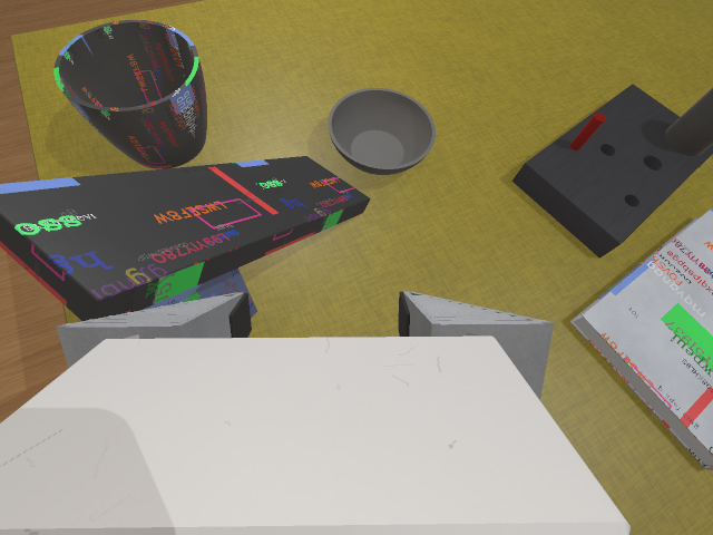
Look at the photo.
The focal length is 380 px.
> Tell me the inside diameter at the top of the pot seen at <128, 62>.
approximately 97 millimeters
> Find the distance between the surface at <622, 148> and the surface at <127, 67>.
approximately 473 millimeters
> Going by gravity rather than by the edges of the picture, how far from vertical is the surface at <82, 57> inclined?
approximately 4°
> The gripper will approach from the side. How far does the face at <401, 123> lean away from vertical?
approximately 38°
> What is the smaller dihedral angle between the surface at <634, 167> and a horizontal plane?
approximately 0°
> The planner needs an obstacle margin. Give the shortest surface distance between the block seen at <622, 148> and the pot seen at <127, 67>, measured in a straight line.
approximately 293 millimeters
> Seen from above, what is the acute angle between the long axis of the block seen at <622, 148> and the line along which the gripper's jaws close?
approximately 39°
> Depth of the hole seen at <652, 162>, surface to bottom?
approximately 11 millimeters
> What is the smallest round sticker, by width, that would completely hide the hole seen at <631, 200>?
approximately 14 millimeters
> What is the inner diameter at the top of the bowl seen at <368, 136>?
approximately 94 millimeters
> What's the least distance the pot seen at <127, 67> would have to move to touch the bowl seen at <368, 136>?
approximately 106 millimeters
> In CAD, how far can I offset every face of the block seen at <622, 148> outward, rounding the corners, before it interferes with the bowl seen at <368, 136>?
approximately 88 millimeters
